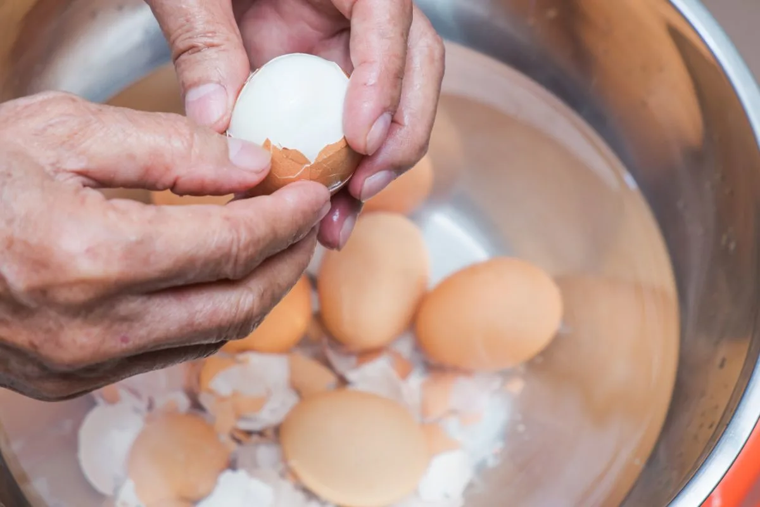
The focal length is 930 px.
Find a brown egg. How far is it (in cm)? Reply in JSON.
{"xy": [490, 316], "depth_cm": 34.3}
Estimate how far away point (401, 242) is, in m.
0.370
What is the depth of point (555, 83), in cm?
39.3
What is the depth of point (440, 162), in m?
0.407
